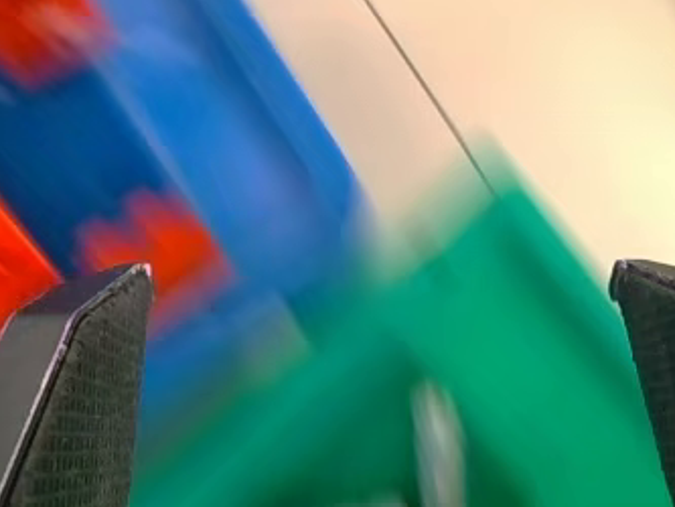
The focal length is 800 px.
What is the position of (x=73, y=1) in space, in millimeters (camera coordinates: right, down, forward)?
(-71, -68, 209)

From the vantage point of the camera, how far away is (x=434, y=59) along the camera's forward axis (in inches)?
11.89

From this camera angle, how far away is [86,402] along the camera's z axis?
0.074 metres

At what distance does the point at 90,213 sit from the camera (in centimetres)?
20.0

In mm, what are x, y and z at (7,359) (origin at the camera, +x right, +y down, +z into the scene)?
(-29, 9, 69)

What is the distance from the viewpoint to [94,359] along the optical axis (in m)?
0.077

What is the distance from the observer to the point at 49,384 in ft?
0.219

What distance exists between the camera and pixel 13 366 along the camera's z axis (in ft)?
0.223

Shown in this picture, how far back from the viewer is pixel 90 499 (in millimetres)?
73

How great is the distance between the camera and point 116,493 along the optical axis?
82 millimetres

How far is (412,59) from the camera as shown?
0.295m

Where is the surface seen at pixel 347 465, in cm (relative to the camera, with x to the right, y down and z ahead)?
(0.3, 5.9, 22.4)

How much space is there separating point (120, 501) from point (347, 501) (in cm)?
14.8

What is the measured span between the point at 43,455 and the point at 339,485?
16.8cm
